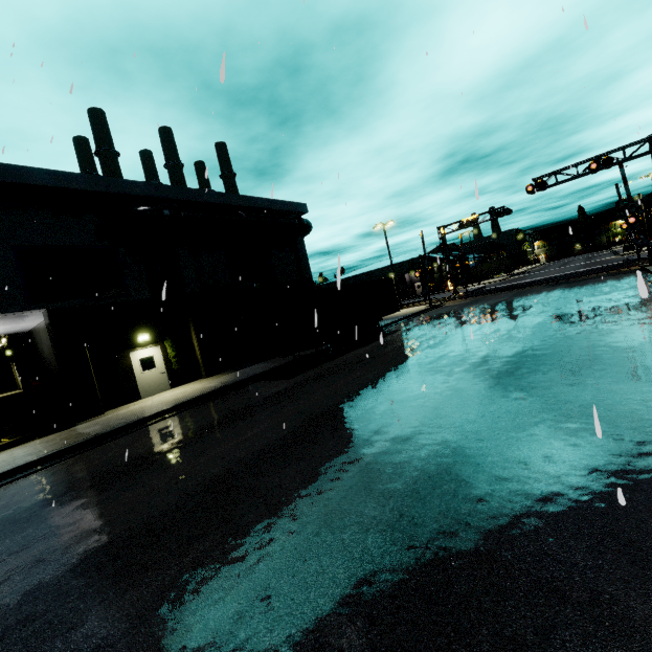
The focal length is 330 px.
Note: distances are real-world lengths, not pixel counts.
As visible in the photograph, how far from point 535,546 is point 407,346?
41.0ft

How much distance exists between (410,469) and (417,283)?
233 feet

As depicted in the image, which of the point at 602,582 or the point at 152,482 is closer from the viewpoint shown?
the point at 602,582

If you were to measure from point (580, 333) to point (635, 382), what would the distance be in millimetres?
5167

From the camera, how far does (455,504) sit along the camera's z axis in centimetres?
411

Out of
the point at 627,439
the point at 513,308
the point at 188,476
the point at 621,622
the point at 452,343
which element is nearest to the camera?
the point at 621,622

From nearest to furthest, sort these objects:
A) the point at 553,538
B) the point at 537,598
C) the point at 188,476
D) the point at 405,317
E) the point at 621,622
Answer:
the point at 621,622 → the point at 537,598 → the point at 553,538 → the point at 188,476 → the point at 405,317

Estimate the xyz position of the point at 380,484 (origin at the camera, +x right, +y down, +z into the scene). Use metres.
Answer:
(0.80, 2.33, 4.93)

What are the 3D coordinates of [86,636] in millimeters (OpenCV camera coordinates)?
(-2442, 3171, 3406)

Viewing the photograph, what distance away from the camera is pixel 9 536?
235 inches

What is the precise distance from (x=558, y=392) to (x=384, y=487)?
4.31 m

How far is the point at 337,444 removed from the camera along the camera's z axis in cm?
666

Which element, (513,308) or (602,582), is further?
(513,308)

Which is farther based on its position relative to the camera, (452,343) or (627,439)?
(452,343)

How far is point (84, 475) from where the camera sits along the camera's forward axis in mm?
8236

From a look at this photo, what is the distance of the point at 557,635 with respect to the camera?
8.07 feet

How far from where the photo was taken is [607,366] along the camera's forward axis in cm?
745

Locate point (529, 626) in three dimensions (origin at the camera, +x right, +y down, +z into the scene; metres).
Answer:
(1.55, 2.29, 2.57)

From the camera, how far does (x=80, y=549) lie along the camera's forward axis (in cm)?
501

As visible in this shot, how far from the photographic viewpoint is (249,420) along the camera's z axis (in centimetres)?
970

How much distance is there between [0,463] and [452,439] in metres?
13.3

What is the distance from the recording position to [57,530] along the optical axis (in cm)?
579

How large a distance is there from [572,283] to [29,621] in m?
33.4
